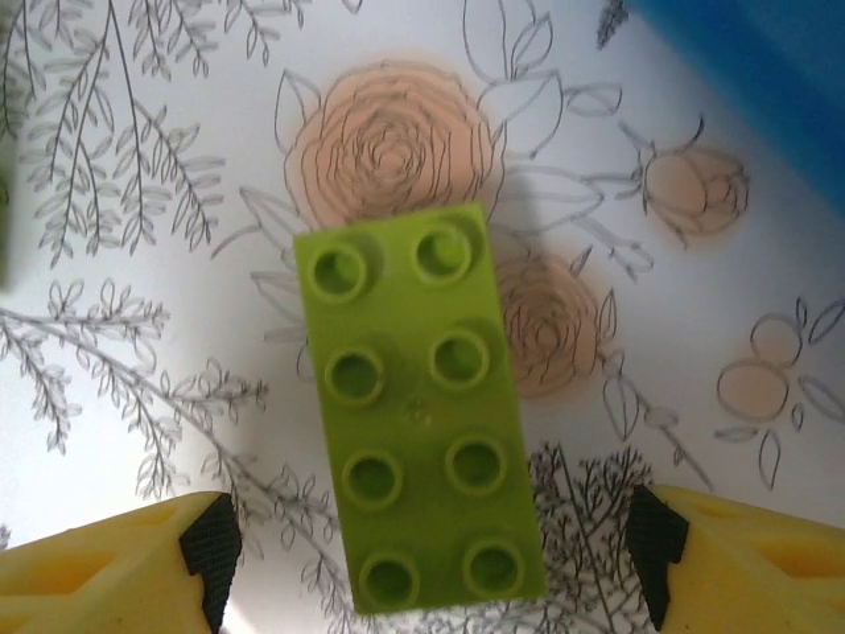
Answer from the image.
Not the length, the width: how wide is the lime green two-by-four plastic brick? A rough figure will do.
It's about 3 cm across.
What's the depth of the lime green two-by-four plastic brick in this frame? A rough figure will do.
It's roughly 8 cm from the lens.
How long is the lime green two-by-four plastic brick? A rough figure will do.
close to 6 cm
